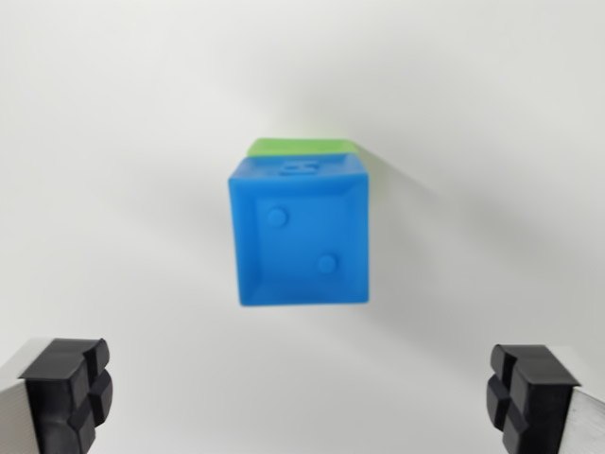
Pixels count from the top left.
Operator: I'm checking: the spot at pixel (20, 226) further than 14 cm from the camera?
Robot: Yep.
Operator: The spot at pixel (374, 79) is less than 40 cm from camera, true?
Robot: Yep.
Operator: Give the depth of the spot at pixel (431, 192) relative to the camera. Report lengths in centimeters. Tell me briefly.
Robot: About 30.1 cm from the camera.
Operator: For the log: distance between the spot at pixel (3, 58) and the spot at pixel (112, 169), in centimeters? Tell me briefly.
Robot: Approximately 8.6 cm.
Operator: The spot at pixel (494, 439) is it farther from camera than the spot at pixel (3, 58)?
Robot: Yep.
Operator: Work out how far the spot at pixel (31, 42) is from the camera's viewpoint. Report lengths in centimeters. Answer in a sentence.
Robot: It's roughly 27.7 cm from the lens.
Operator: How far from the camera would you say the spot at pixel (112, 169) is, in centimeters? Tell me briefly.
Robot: Somewhere near 29.8 cm.
